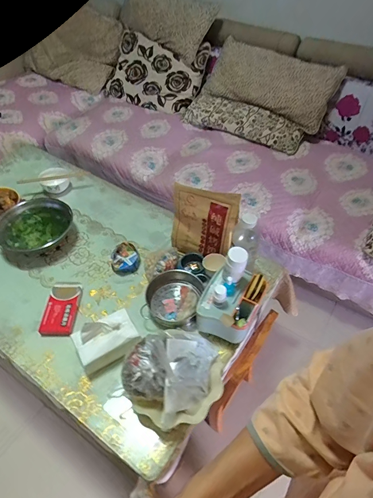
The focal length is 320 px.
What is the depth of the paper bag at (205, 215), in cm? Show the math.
Edges: (205, 189), (205, 256)
Actual size ≈ 19.8 cm
Size in pixels = 256 − 189 = 67 px
Distance = focal length × actual size ÷ size in pixels = 320 × 19.8 ÷ 67 = 94.6 cm
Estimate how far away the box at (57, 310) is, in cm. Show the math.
Edges: (68, 283), (53, 336)
Actual size ≈ 15.7 cm
Size in pixels = √((68 − 53)² + (336 − 283)²) = 55 px
Distance = focal length × actual size ÷ size in pixels = 320 × 15.7 ÷ 55 = 91.3 cm
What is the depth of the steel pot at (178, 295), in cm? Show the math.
Edges: (145, 291), (203, 291)
Actual size ≈ 16.7 cm
Size in pixels = 203 − 145 = 58 px
Distance = focal length × actual size ÷ size in pixels = 320 × 16.7 ÷ 58 = 92.1 cm
